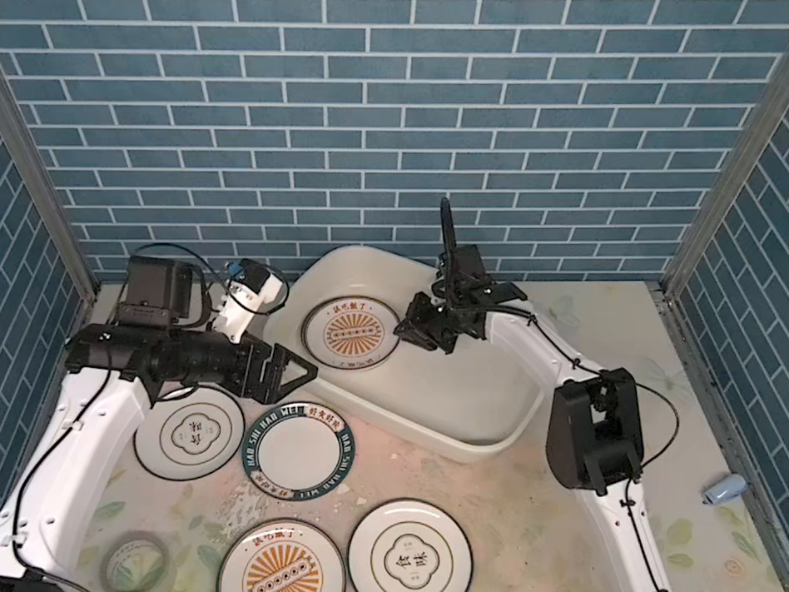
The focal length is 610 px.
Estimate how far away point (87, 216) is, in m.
1.138
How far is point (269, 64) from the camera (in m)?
0.921
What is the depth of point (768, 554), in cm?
90.5
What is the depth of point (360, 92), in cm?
95.7
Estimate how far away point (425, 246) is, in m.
1.192
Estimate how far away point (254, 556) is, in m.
0.879
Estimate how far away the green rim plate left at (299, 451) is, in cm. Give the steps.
Endpoints: (262, 414), (336, 488)
Physical size ≈ 17.8 cm
Size in pixels = √((336 - 262)² + (488 - 414)²) = 105 px
Distance from the camera = focal length × physical size / size in pixels = 610 × 17.8 / 105 = 103.4 cm
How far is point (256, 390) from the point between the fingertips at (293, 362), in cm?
9.5
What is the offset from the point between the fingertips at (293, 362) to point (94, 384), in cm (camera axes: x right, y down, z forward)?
-14.2, 0.9, -24.9
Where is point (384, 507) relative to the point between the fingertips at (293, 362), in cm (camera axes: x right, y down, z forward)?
12.1, 22.2, 14.7
